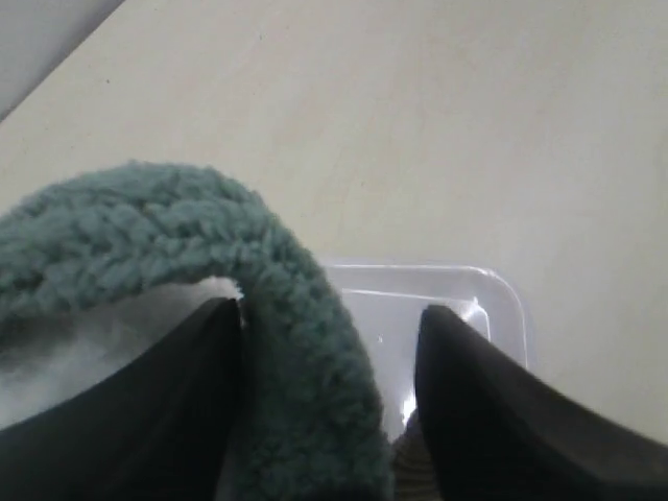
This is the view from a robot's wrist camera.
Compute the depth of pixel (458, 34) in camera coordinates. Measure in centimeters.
roughly 38.7 centimeters
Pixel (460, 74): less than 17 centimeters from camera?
no
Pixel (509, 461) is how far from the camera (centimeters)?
roughly 7.0 centimeters
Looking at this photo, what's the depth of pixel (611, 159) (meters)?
roughly 0.309 meters
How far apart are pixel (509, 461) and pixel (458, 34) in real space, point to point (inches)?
roughly 14.5 inches
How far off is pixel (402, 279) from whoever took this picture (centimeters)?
roughly 29.3 centimeters
